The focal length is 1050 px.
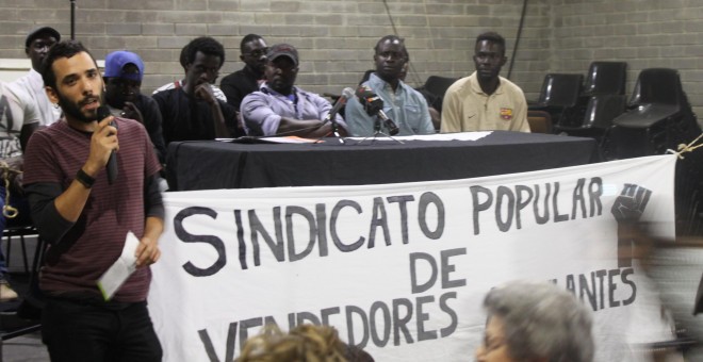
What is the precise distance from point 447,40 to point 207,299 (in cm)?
893

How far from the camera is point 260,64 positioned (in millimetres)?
8219

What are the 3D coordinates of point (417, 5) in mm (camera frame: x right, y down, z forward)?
(774, -2070, 12445)

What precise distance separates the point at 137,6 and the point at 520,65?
5.11m

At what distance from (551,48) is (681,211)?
5763 millimetres

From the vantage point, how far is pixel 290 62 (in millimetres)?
6012

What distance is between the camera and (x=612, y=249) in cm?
518

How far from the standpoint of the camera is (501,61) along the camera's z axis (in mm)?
7117

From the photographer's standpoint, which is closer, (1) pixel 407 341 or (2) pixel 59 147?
(2) pixel 59 147

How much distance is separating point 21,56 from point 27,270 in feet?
11.2

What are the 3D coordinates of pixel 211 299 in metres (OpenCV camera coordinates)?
(-0.56, 0.47, 4.20)

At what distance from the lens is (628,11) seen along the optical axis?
41.5 feet

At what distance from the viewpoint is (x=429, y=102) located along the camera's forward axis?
9.80m

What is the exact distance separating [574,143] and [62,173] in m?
3.06

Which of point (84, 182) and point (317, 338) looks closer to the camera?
point (317, 338)

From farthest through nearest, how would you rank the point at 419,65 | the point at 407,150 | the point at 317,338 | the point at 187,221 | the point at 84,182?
the point at 419,65 → the point at 407,150 → the point at 187,221 → the point at 84,182 → the point at 317,338

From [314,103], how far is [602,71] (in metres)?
7.24

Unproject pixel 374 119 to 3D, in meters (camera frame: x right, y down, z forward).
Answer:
(0.13, -0.34, 5.91)

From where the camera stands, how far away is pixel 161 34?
425 inches

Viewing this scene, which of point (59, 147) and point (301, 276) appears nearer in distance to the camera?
point (59, 147)

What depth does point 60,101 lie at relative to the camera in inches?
136

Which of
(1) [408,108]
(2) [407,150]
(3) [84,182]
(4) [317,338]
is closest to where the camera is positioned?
(4) [317,338]

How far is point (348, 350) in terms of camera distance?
257cm
